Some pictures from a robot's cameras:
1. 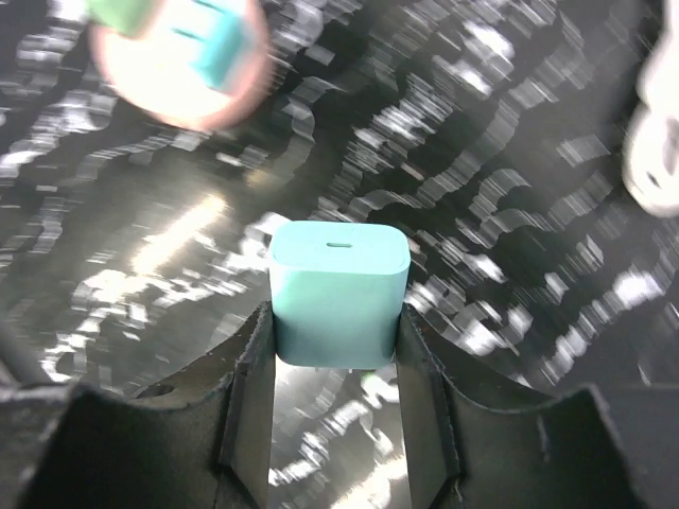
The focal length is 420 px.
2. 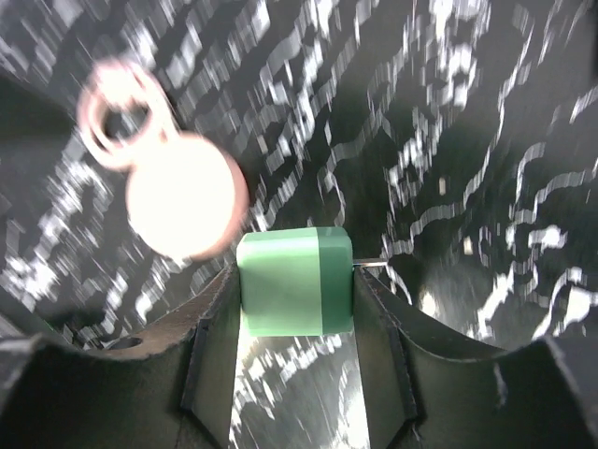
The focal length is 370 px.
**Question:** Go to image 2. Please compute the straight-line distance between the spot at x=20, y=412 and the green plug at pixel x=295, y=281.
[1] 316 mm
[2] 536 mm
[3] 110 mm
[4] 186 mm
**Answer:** [3] 110 mm

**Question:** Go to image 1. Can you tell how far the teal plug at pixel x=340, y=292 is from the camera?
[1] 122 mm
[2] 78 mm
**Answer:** [1] 122 mm

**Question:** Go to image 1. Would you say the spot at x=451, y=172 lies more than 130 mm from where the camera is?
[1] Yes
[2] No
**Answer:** [1] Yes

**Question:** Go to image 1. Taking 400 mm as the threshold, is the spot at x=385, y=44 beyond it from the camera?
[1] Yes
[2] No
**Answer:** [2] No

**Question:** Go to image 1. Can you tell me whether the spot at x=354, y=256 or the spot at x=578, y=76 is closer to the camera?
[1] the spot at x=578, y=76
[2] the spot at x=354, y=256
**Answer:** [2] the spot at x=354, y=256

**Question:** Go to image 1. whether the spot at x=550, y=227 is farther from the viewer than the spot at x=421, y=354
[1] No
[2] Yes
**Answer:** [2] Yes

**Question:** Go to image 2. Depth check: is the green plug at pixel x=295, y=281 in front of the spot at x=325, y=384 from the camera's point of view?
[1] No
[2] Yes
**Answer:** [2] Yes

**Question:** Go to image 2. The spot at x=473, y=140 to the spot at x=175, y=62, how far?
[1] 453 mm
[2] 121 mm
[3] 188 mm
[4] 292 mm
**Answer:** [4] 292 mm

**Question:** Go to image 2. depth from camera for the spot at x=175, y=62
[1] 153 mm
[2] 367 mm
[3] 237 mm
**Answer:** [2] 367 mm

